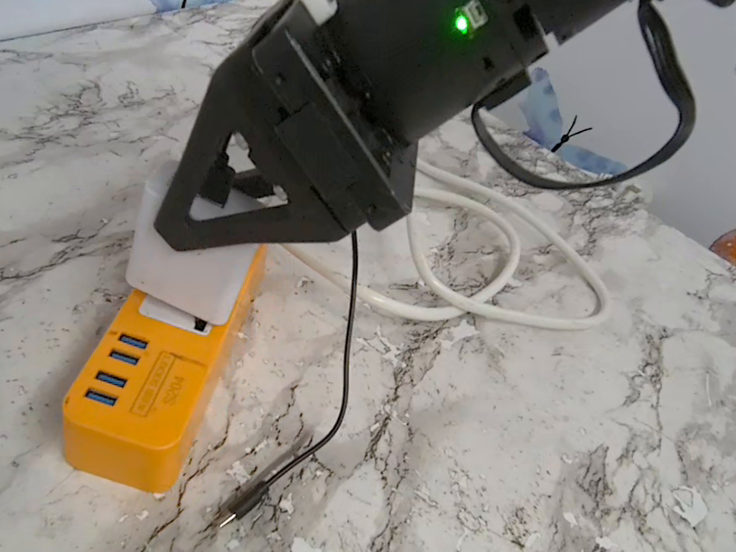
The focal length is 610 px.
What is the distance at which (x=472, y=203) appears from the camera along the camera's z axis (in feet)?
1.611

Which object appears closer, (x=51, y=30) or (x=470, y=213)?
(x=470, y=213)

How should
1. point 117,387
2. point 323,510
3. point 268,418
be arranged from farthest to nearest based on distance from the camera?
1. point 268,418
2. point 323,510
3. point 117,387

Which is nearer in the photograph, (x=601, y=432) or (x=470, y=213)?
(x=601, y=432)

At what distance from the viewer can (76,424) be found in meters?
0.227

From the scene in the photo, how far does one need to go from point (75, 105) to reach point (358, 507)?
0.333 m

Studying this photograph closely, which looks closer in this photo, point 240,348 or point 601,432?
point 240,348

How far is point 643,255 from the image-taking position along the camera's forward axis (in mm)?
528

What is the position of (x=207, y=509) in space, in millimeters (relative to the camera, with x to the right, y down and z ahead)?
(-69, 94, 251)

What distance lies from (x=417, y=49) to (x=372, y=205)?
0.044 metres

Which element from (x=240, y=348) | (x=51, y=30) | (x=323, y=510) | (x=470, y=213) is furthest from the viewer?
(x=51, y=30)

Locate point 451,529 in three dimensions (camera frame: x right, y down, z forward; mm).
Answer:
(40, 113, 282)

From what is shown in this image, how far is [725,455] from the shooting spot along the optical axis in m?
0.382

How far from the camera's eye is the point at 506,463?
0.322m

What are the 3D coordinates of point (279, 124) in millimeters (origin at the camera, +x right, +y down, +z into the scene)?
(-26, -41, 180)

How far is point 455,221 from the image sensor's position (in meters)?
0.474

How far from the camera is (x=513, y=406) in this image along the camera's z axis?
0.354m

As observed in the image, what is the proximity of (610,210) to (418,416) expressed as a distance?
33.3cm

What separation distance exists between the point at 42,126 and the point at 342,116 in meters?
0.312

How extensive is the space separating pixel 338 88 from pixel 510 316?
26.2cm

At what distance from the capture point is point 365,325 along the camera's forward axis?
36.3 cm

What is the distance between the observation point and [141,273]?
0.834 feet

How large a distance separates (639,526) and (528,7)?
26.3 centimetres
